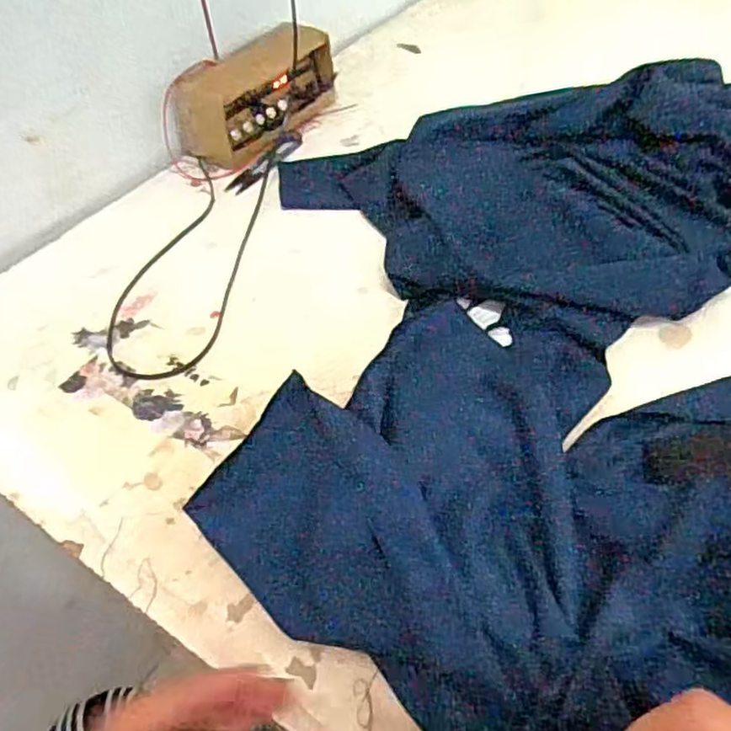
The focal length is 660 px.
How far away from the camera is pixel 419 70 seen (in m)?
0.815

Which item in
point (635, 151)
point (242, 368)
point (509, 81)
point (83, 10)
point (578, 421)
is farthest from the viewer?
point (509, 81)

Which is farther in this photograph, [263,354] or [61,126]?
[61,126]

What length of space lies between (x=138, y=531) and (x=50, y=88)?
0.447 m

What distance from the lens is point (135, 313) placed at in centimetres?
55.7

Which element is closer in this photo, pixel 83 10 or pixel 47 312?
pixel 47 312

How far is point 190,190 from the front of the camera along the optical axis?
26.38 inches

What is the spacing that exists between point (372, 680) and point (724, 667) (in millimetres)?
171

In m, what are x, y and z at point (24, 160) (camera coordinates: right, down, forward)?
(-0.323, -0.194, 0.622)

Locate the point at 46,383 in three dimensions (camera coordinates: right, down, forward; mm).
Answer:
(-249, 14, 514)

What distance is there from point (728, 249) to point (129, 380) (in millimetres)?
473

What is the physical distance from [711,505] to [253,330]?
0.347 meters

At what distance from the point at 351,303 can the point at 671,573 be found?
0.311 m

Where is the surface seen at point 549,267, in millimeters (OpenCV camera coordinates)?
(148, -79, 529)

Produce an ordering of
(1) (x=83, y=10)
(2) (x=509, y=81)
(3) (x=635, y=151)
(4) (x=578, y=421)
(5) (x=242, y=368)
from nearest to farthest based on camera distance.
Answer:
(4) (x=578, y=421), (5) (x=242, y=368), (3) (x=635, y=151), (1) (x=83, y=10), (2) (x=509, y=81)

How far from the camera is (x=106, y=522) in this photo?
0.429 m

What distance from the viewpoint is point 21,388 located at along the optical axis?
0.513 meters

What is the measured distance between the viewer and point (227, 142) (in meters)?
0.670

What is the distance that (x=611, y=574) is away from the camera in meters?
0.347

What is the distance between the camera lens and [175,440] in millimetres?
467

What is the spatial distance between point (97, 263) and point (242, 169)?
0.184 metres

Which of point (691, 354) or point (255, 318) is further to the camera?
point (255, 318)

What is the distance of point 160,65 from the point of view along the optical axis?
71.8 cm
